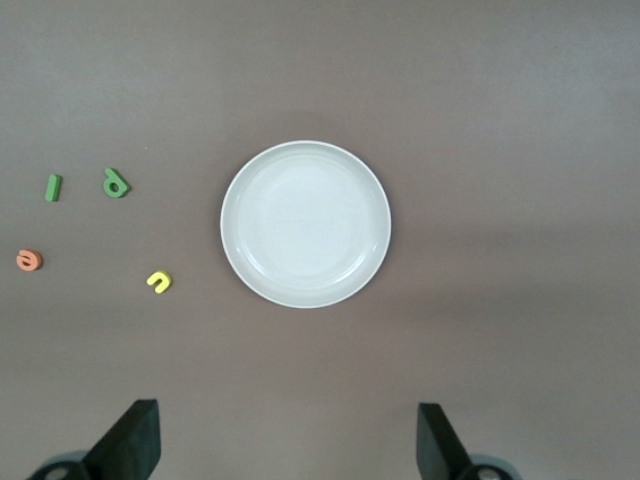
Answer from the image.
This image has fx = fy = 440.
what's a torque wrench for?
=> Tightening fasteners to a set torque
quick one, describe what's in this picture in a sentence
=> A round white plate sits on a plain grey-brown surface with four small colored letter-shaped pieces to its left and two dark gripper fingers at the bottom edge.
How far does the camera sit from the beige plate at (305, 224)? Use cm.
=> approx. 53.1 cm
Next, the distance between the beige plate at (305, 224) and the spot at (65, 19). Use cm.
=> approx. 34.6 cm
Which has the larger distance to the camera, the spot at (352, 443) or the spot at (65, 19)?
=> the spot at (352, 443)
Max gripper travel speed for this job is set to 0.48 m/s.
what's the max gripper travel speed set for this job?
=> The max gripper travel speed is 0.48 m/s.
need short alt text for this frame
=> Plate and colorful letters on a plain surface
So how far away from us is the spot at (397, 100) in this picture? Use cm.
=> approx. 50.5 cm
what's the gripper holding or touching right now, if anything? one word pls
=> Nothing
